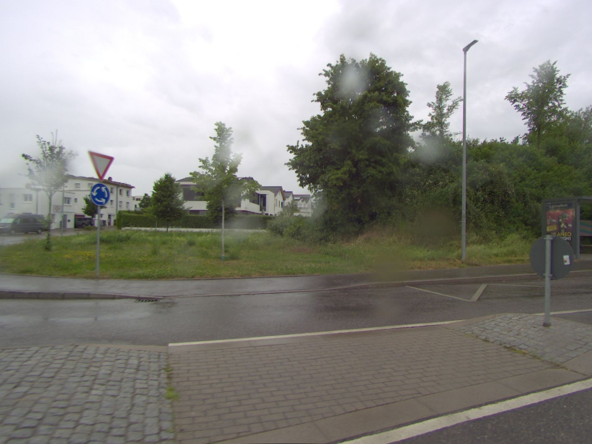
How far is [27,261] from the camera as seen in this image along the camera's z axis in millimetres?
11007

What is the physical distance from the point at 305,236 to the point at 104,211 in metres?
61.1

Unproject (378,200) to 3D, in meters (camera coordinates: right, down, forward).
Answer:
(4.49, -1.10, 19.88)

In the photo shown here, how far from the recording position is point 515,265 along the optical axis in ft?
44.1

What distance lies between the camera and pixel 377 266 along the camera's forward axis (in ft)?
42.3

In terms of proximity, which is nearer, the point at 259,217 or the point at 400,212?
the point at 400,212

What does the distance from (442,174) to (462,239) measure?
15.5 ft

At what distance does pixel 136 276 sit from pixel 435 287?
810cm

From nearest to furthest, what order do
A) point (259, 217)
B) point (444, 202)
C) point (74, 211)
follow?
1. point (444, 202)
2. point (259, 217)
3. point (74, 211)

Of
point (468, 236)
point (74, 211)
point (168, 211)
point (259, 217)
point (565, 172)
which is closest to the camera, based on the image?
point (468, 236)

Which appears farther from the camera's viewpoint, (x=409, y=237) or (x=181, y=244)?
(x=181, y=244)

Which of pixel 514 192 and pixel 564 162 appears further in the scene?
pixel 564 162

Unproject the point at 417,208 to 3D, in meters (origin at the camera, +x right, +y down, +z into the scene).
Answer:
(6.44, -0.66, 19.36)

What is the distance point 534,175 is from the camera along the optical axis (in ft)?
64.5

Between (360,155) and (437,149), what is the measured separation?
6.17m

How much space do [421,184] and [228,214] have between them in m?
22.9

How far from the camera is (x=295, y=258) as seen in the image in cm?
1516

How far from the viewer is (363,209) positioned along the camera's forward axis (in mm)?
20479

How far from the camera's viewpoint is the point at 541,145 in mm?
23392

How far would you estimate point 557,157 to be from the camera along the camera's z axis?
2324cm

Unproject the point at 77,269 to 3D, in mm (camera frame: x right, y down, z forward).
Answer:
(-6378, 1324, 10536)

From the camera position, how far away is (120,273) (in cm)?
1018

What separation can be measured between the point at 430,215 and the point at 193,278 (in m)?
13.1
